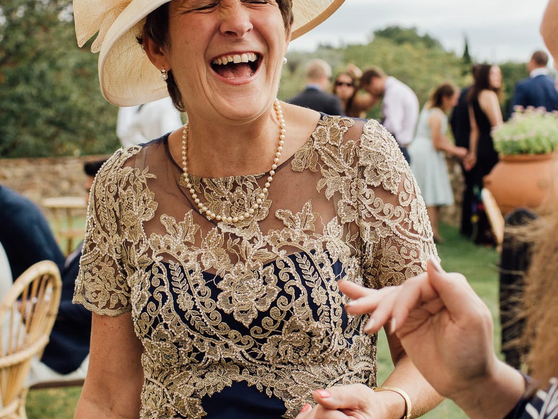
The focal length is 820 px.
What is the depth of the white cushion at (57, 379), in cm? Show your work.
Edges: (28, 374), (87, 370)
Actual size ≈ 33.2 cm
Size in the image = √((87 - 28)² + (374 - 370)²) = 59 px
Depth = focal length · actual size / size in the image = 820 · 33.2 / 59 = 461.4 cm
